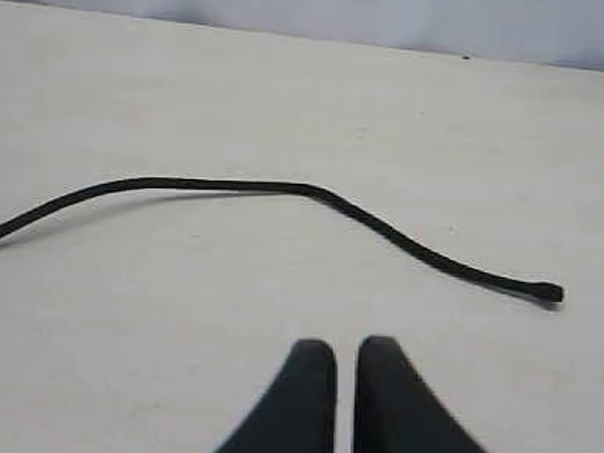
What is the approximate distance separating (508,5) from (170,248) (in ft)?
1.366

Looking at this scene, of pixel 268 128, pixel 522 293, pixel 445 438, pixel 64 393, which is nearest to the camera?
pixel 445 438

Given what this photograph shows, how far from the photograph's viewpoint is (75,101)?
557 millimetres

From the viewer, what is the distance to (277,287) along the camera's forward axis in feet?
1.358

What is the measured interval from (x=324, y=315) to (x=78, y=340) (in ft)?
0.399

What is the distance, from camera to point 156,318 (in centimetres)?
38.6

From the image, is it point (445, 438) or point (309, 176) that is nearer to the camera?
point (445, 438)

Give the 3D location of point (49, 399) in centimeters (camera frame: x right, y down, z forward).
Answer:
(-10.9, 7.5, 33.8)

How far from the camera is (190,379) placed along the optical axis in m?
0.355

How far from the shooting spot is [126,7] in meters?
0.701

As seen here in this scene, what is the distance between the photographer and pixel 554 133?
23.69 inches

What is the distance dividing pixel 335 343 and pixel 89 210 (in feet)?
0.557

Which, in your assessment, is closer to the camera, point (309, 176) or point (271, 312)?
point (271, 312)

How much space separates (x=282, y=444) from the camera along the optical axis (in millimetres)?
83

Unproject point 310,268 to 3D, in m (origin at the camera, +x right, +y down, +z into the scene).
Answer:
(0.005, 0.024, 0.430)

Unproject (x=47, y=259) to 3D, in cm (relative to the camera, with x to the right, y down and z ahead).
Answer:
(-13.5, 1.7, 41.3)

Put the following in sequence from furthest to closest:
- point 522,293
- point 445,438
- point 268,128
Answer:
point 268,128 > point 522,293 > point 445,438

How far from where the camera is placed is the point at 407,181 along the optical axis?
517 mm

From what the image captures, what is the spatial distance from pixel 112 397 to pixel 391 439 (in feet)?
0.913

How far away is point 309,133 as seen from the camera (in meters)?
0.558

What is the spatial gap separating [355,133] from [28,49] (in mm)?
273

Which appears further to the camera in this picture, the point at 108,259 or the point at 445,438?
the point at 108,259

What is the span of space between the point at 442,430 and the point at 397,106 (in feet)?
1.777
